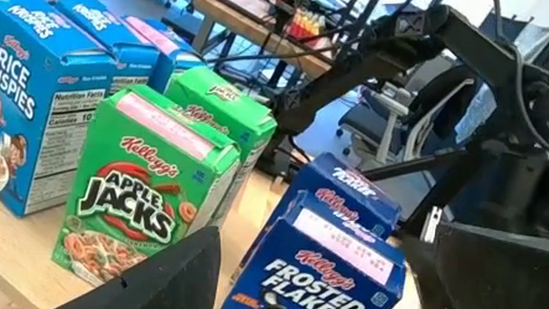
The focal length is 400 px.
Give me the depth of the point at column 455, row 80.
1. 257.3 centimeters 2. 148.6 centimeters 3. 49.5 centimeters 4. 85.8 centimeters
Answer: 1
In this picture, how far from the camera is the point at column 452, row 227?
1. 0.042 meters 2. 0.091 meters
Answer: 2
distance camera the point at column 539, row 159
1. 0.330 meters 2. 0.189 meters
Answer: 1
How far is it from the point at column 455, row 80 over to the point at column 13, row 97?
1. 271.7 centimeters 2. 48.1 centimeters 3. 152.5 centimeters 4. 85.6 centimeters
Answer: 1
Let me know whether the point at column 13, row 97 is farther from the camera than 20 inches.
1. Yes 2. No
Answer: 2
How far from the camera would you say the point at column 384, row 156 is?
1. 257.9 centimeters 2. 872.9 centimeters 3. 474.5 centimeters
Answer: 1
